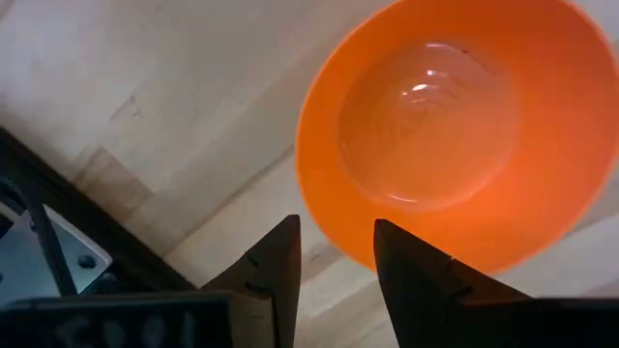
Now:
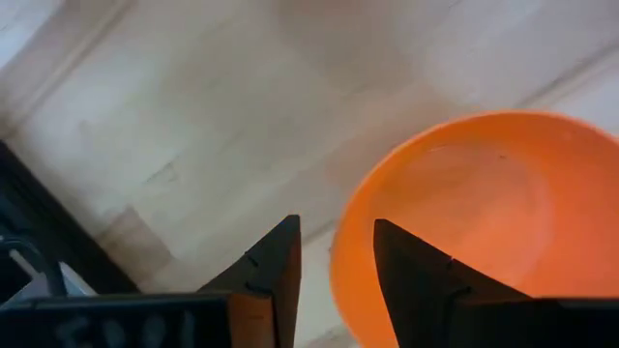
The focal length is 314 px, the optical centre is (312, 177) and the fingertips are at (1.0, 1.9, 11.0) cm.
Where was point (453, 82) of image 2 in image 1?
out of view
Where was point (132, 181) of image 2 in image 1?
[97, 119]
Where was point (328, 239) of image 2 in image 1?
[292, 162]
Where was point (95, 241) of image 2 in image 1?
[73, 184]
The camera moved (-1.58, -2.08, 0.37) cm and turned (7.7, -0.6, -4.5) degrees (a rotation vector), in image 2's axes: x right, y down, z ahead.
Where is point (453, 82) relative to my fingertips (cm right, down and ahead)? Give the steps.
Same point in image 1: out of view, so can't triangulate
Depth ≈ 14.7 cm
Right of the camera = (x - centre x) × depth / focal length = (453 - 312) × 14.7 / 314 = 6.6 cm
Down from the camera = (y - centre y) × depth / focal length = (82 - 177) × 14.7 / 314 = -4.4 cm
From the fingertips = (right, down, depth) - fingertips = (6.6, -4.4, 14.7) - (1.0, 1.9, 11.0) = (5.6, -6.3, 3.7) cm
Between the fingers? no
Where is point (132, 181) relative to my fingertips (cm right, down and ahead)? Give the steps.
Same point in image 1: (97, 119)
Lens distortion: small
Without the rotation = (97, 119) rotated by (-7.7, 0.6, 4.5) degrees = (109, 146)
Disparity in y = 146 - 181 = -35 px
Pixels from centre = 146 - 177 = -31 px
Depth = (focal length × move down - pixels from centre × move ahead) / disparity = (314 × (-2.08) - (-31) × 0.37) / (-35) = (-653.12 - (-11.47)) / (-35) = -641.65 / (-35) = 18.3 cm
Right of the camera = (x - centre x) × depth / focal length = (132 - 312) × 18.3 / 314 = -10.5 cm
Down from the camera = (y - centre y) × depth / focal length = (181 - 177) × 18.3 / 314 = 0.2 cm
From the fingertips = (right, down, depth) - fingertips = (-10.5, 0.2, 18.3) - (1.0, 1.9, 11.0) = (-11.5, -1.7, 7.3) cm
Between the fingers? no
